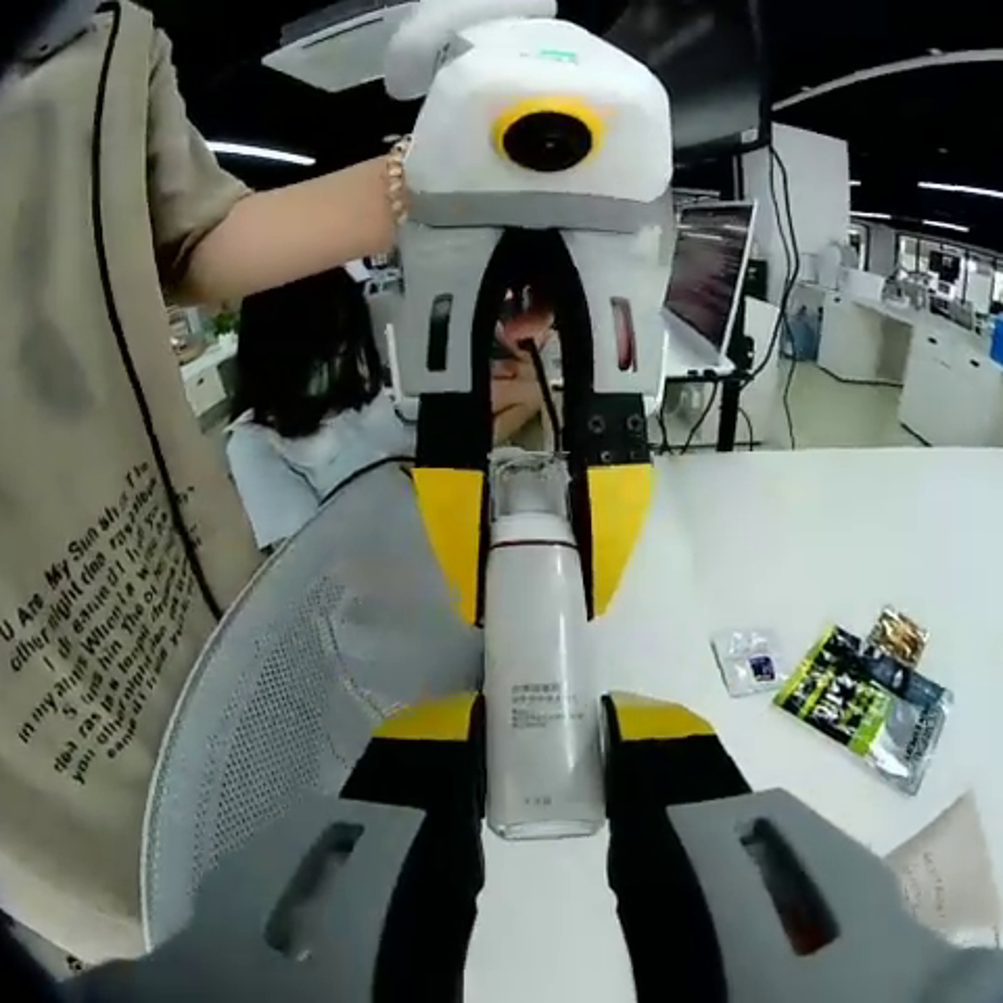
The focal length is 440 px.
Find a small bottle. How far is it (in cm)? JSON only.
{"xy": [542, 698], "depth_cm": 9.7}
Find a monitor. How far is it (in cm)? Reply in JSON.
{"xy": [713, 241], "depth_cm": 55.9}
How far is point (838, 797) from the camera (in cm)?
21.1
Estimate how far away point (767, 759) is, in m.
0.25
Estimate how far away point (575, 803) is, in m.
0.08
